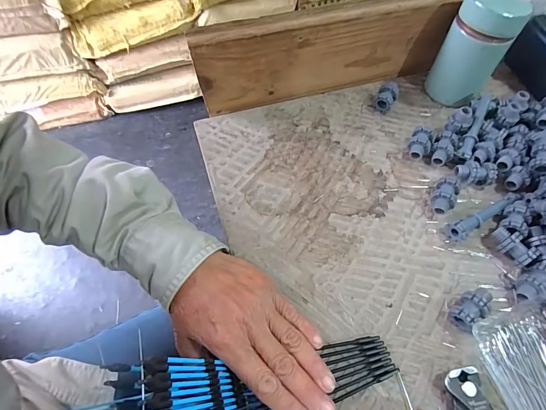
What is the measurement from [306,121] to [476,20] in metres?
0.200

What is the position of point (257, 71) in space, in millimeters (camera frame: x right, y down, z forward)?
(-16, -143, 369)

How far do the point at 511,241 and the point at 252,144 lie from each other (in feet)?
0.892

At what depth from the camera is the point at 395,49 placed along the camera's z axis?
395mm

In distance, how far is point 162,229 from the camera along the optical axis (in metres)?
0.281

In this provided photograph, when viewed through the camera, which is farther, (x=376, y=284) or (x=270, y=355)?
(x=376, y=284)

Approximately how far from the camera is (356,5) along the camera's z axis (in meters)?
0.344

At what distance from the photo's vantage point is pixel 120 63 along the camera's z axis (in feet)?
4.039

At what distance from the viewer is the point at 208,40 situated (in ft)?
1.061

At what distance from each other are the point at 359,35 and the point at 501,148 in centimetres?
19.7

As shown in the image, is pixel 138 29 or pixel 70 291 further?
pixel 138 29

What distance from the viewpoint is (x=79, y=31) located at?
113.2cm

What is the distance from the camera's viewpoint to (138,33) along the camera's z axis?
3.891ft

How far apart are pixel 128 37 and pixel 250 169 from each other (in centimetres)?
107.7

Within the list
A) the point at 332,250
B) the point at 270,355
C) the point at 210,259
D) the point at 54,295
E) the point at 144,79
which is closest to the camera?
the point at 270,355

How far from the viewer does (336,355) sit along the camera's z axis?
0.270 m

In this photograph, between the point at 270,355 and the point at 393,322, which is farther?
the point at 393,322

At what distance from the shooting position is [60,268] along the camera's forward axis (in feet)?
3.639

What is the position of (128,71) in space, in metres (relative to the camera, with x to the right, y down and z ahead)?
(-0.518, -0.479, 1.262)

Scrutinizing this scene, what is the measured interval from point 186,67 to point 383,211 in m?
1.186

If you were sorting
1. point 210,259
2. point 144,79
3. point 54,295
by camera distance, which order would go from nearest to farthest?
point 210,259 < point 54,295 < point 144,79

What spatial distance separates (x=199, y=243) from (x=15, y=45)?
121.2 centimetres

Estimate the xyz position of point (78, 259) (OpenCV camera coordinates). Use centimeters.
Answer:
(-61.8, 17.6, 112.8)
